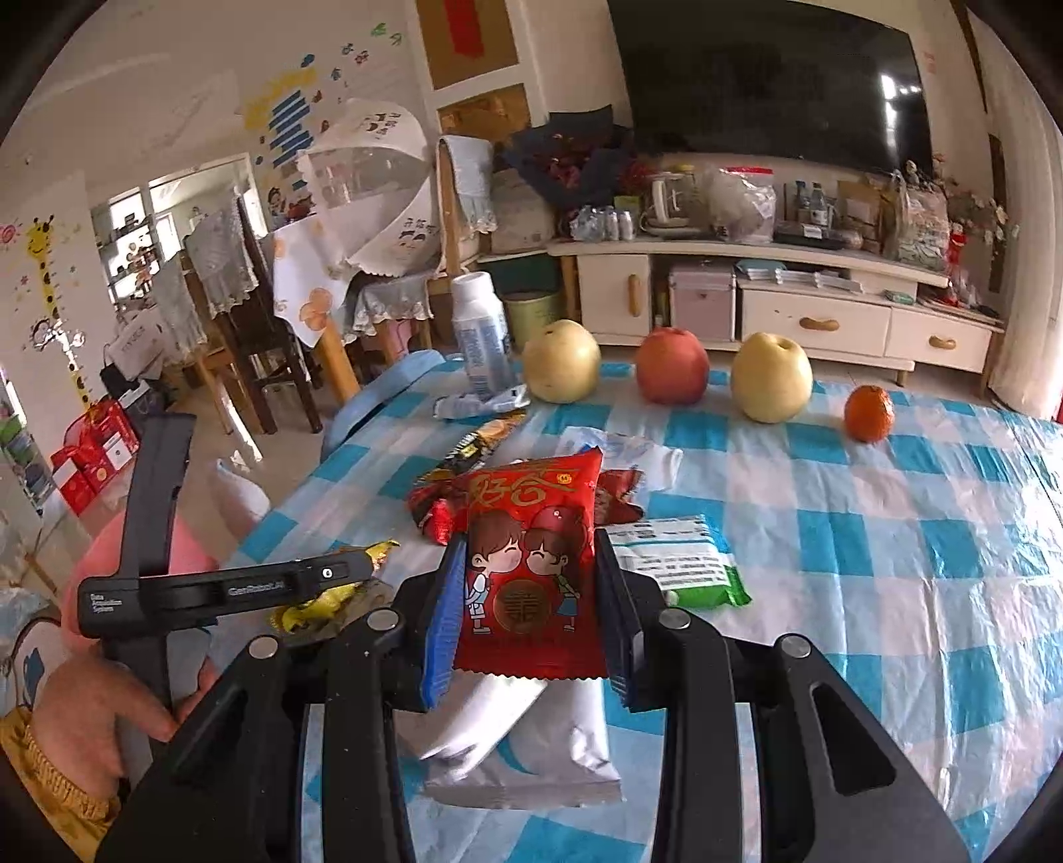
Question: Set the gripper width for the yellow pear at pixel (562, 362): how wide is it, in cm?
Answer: Close to 7.7 cm.

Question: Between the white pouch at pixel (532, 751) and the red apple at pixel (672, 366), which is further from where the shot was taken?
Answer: It would be the red apple.

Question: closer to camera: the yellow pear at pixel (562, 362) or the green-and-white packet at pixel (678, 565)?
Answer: The green-and-white packet, I think.

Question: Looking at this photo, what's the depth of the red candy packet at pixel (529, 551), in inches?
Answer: Close to 4.2 in.

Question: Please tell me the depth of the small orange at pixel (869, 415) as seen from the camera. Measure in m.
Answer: 0.268 m, roughly.

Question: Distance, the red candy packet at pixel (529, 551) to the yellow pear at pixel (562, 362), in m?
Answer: Approximately 0.294 m.

